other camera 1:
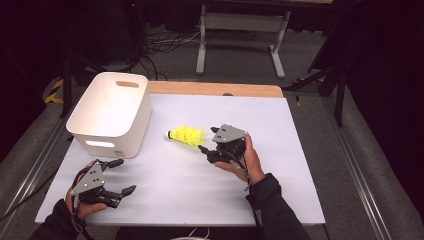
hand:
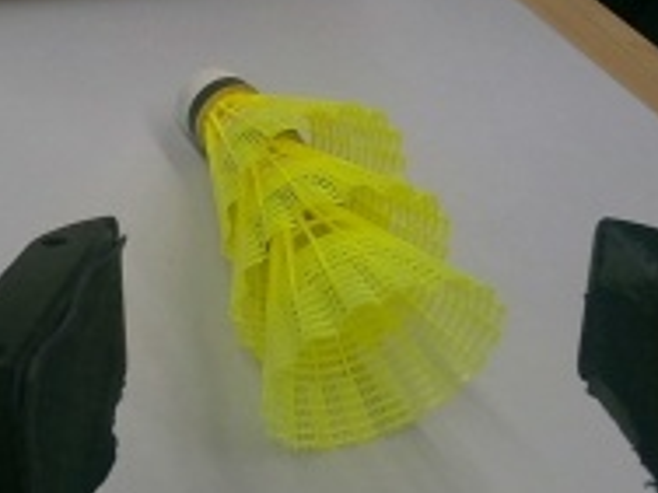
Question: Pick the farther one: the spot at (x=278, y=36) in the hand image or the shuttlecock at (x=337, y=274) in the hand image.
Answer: The spot at (x=278, y=36) in the hand image.

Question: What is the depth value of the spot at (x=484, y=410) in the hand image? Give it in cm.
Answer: 23.0 cm.

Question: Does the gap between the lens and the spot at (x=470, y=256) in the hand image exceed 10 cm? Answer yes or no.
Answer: Yes.

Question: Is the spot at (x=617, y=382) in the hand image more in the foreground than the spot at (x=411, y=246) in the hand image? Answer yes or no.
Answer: Yes.

